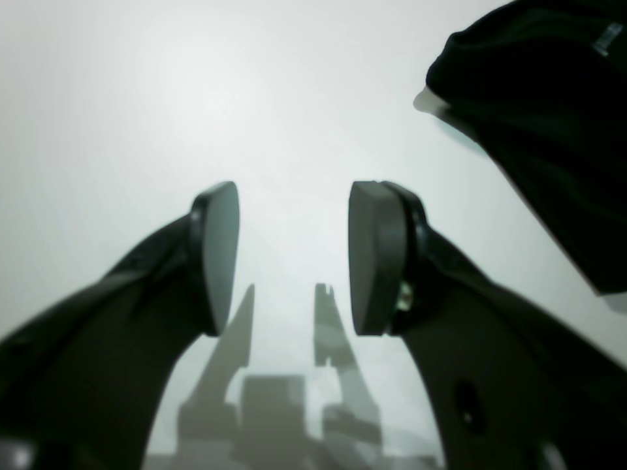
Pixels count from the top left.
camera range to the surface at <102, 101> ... 25 cm.
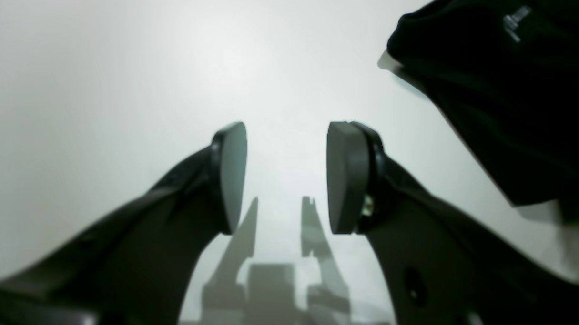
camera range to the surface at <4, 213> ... 23 cm.
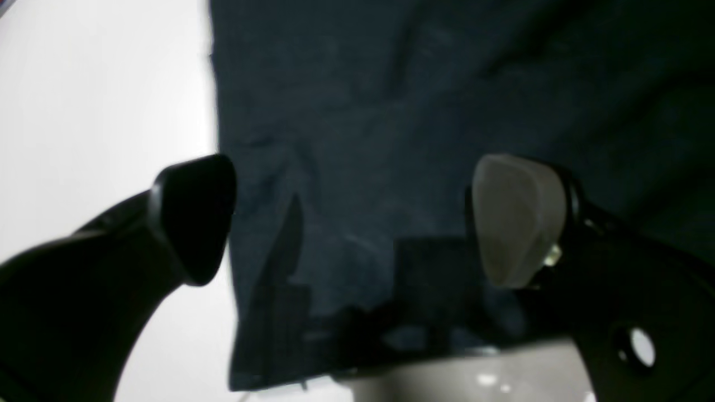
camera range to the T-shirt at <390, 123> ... 16 cm.
